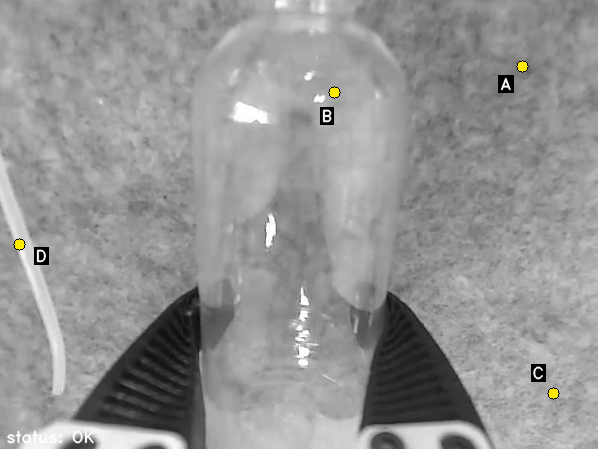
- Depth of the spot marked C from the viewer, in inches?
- 5.6 in
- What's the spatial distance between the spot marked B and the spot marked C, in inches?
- 4.8 in
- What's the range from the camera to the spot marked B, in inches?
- 3.9 in
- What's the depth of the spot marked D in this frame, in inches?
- 4.6 in
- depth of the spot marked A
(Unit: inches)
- 4.1 in
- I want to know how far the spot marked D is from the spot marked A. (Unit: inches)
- 5.3 in
